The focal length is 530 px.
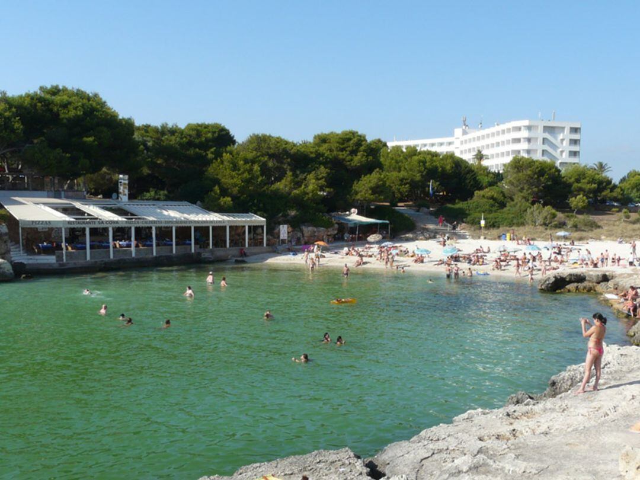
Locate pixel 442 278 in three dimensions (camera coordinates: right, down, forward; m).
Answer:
(7.90, 2.46, 34.09)

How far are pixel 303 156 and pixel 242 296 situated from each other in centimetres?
2934

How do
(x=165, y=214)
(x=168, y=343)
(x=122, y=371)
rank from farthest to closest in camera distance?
(x=165, y=214), (x=168, y=343), (x=122, y=371)

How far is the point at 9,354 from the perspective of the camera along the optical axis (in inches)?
637

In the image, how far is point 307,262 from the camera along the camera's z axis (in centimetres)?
3831

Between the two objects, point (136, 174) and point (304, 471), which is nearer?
point (304, 471)

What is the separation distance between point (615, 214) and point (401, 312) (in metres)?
50.7

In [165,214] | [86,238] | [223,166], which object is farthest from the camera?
[223,166]

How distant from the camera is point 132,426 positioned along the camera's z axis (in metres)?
11.4

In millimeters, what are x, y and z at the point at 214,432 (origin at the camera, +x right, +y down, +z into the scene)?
(-2228, 4063, 11172)

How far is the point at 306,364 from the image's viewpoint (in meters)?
15.8

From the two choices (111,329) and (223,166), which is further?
(223,166)

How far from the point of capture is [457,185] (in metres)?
68.6

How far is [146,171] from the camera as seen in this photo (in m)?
50.1

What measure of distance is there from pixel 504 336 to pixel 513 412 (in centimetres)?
967

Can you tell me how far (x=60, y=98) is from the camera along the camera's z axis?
40.2 meters

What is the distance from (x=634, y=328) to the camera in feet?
62.2

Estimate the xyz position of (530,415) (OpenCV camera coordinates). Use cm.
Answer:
(400, 335, 1010)

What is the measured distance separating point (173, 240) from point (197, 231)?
6.98 meters

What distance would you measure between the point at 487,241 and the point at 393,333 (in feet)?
107

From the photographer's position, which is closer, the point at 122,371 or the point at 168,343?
the point at 122,371

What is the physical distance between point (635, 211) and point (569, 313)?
52.5 meters

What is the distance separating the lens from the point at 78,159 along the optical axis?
1567 inches
